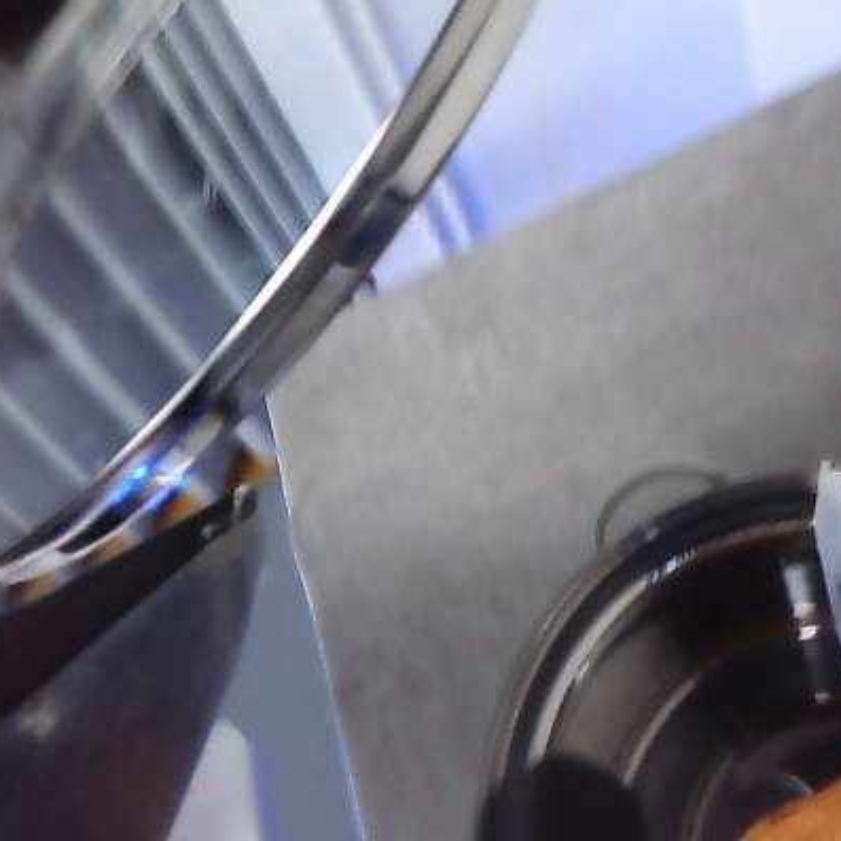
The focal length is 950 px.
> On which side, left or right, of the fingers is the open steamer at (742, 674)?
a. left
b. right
b
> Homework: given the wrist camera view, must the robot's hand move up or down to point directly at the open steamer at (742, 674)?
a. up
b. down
b
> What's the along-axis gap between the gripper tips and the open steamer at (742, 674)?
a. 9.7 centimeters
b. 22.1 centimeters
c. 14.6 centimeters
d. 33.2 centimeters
b
